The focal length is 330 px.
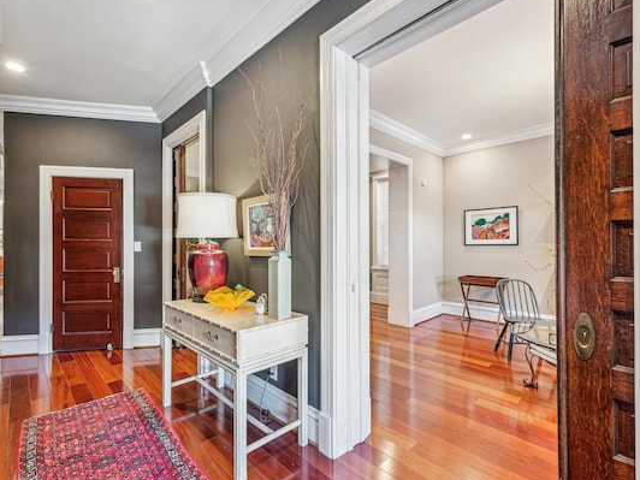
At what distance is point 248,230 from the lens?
2512mm

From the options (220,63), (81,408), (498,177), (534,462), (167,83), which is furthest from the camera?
(498,177)

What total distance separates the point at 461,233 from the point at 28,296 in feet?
19.1

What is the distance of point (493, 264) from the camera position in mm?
5034

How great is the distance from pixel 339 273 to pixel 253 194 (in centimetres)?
103

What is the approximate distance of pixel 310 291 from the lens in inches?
80.3

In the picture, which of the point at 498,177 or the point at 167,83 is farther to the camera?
the point at 498,177

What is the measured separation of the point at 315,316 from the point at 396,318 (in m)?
3.19

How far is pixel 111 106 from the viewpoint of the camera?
3705 mm

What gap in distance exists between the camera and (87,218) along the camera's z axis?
12.1ft

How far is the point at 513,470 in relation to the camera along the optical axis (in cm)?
180

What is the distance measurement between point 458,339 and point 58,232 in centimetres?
487

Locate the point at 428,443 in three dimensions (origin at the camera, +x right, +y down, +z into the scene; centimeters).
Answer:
(66, 124, 203)

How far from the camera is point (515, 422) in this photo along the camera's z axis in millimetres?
2277

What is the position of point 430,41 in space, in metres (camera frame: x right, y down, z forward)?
(0.84, -1.53, 2.59)

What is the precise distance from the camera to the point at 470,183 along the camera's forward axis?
17.3 feet

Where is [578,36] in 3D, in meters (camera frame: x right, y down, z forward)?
(0.66, -0.52, 0.88)

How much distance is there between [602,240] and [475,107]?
3.59 m

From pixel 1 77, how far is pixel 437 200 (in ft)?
18.1

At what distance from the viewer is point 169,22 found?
232 cm

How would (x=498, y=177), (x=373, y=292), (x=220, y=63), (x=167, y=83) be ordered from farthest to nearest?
1. (x=373, y=292)
2. (x=498, y=177)
3. (x=167, y=83)
4. (x=220, y=63)

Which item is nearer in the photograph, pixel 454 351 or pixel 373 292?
pixel 454 351

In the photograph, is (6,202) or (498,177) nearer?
(6,202)
